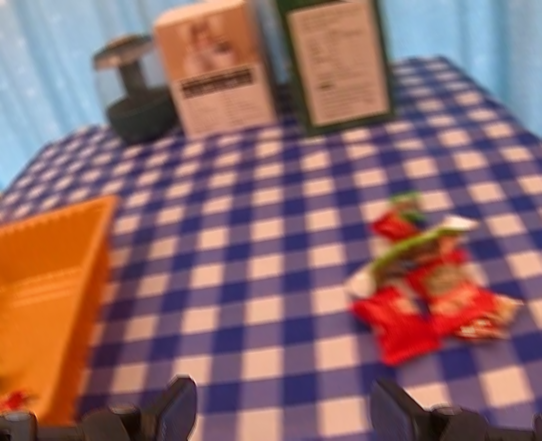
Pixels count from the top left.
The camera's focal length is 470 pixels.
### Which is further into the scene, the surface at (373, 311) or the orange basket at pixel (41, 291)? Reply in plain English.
Probably the orange basket at pixel (41, 291).

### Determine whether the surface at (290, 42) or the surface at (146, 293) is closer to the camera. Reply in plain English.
The surface at (146, 293) is nearer the lens.

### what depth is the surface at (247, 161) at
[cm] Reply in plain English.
Looks like 60.1 centimeters.

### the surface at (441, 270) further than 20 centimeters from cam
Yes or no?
yes

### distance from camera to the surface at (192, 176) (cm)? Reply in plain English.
Approximately 60.6 centimeters.

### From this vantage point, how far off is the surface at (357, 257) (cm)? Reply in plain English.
Its depth is about 41.5 centimeters.

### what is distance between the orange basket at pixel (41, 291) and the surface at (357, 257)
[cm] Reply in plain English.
Somewhere around 34.1 centimeters.

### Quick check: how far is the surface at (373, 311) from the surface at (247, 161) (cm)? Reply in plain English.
~32.1 centimeters

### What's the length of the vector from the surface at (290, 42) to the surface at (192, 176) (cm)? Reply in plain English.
Estimated: 20.7 centimeters.

